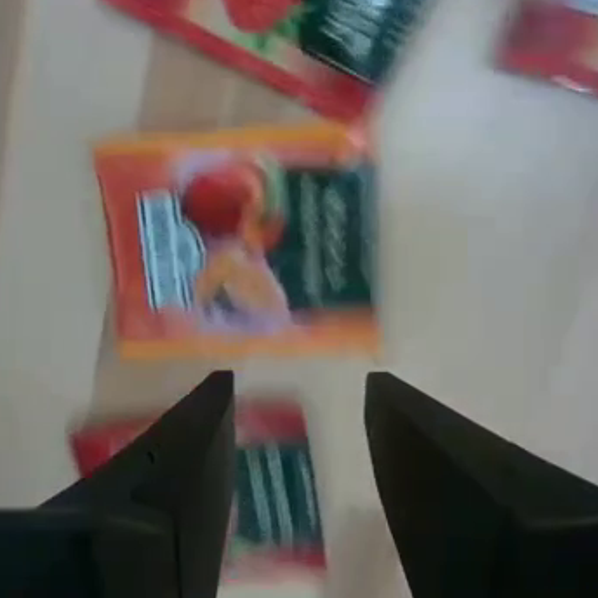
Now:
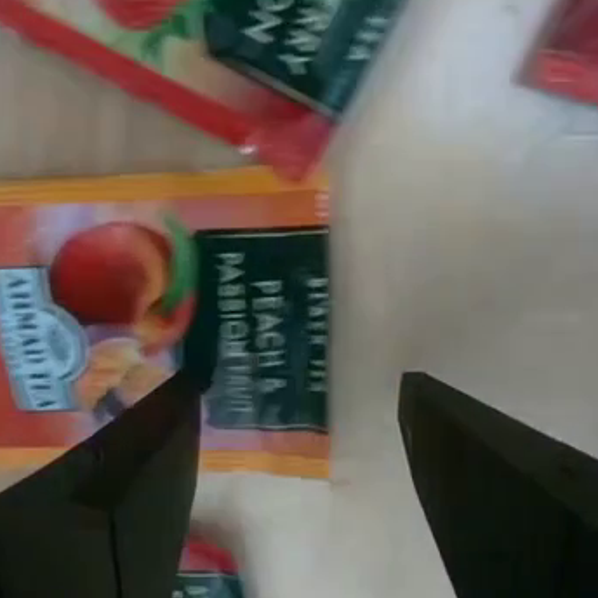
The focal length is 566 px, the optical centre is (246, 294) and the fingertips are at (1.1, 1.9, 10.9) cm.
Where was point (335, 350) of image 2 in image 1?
[378, 254]
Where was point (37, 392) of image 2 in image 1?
[163, 289]
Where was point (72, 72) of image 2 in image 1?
[203, 60]
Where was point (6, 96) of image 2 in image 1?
[155, 77]
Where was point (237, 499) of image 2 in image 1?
[305, 379]
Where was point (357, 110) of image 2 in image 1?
[389, 83]
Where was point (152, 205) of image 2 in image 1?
[254, 150]
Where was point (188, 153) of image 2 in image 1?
[278, 115]
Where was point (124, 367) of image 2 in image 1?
[232, 269]
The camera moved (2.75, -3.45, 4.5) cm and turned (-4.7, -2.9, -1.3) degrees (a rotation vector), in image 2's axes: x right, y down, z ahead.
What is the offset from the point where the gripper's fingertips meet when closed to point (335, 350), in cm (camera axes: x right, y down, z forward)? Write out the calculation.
Match in image 1: (378, 254)
Lens distortion: small
With the camera's turn undone = (378, 254) rotated by (4.7, 2.9, 1.3) degrees = (411, 210)
Disparity in y = 210 - 350 = -140 px
Pixels from centre = 210 - 294 = -84 px
Depth = (focal length · move down - pixels from centre · move ahead) / disparity = (566 · (-3.45) - (-84) · 4.5) / (-140) = (-1952.7 - (-378)) / (-140) = -1574.7 / (-140) = 11.2 cm
Right of the camera = (x - centre x) · depth / focal length = (335 - 246) · 11.2 / 566 = 1.8 cm
Down from the camera = (y - centre y) · depth / focal length = (350 - 294) · 11.2 / 566 = 1.1 cm
From the fingertips = (right, down, depth) - fingertips = (1.8, 1.1, 11.2) - (1.1, 1.9, 10.9) = (0.7, -0.8, 0.3) cm
Would the fingertips close on that exact spot? maybe
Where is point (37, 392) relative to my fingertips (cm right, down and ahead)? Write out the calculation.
Match in image 1: (163, 289)
Lens distortion: small
With the camera's turn undone = (163, 289) rotated by (4.7, 2.9, 1.3) degrees = (192, 241)
Disparity in x = 192 - 37 = 155 px
Pixels from centre = 192 - 246 = -54 px
Depth = (focal length · move right - pixels from centre · move ahead) / disparity = (566 · 2.75 - (-54) · 4.5) / 155 = (1556.5 - (-243)) / 155 = 1799.5 / 155 = 11.6 cm
Right of the camera = (x - centre x) · depth / focal length = (37 - 246) · 11.6 / 566 = -4.3 cm
Down from the camera = (y - centre y) · depth / focal length = (392 - 294) · 11.6 / 566 = 2.0 cm
From the fingertips = (right, down, depth) - fingertips = (-4.3, 2.0, 11.6) - (1.1, 1.9, 10.9) = (-5.4, 0.1, 0.7) cm
Would the fingertips close on that exact spot? no
